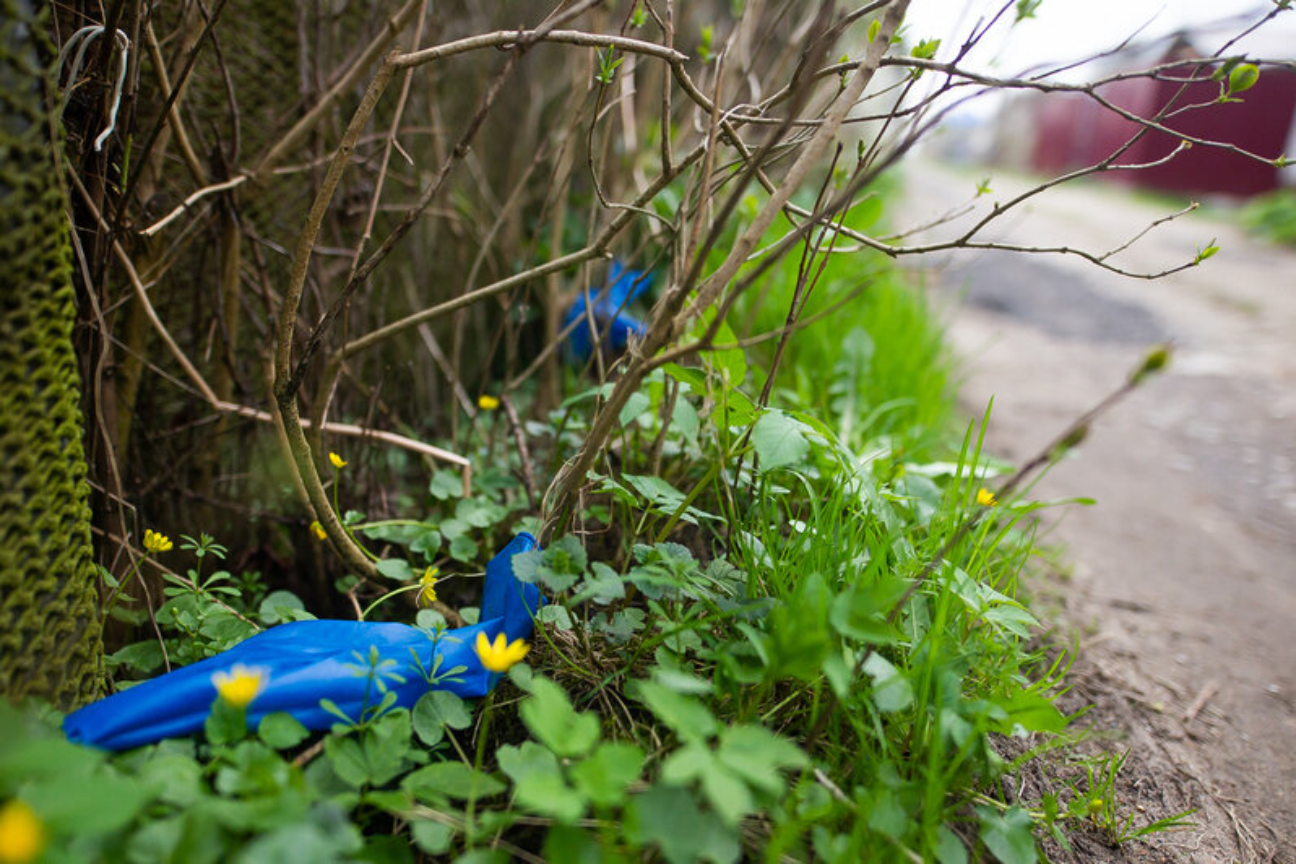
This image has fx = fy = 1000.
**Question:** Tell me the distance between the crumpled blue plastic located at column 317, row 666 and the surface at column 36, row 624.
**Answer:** 0.123 metres

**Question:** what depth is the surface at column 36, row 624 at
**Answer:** It's roughly 0.450 metres from the lens.

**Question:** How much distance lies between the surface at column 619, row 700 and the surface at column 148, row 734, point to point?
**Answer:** Approximately 0.230 metres.

